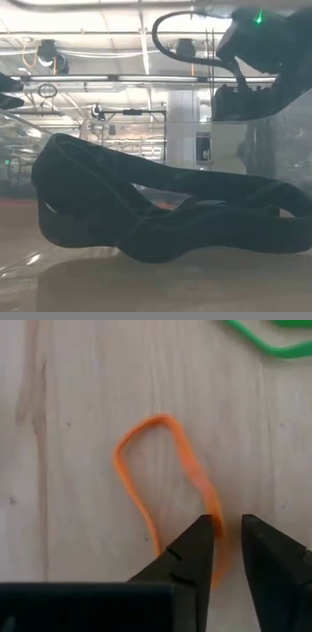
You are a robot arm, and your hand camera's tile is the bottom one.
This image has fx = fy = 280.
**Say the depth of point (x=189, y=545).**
76 mm.

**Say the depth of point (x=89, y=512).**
106 mm.

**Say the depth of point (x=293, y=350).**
91 mm.

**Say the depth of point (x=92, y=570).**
104 mm.

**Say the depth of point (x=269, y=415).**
93 mm.

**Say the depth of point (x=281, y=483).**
91 mm.

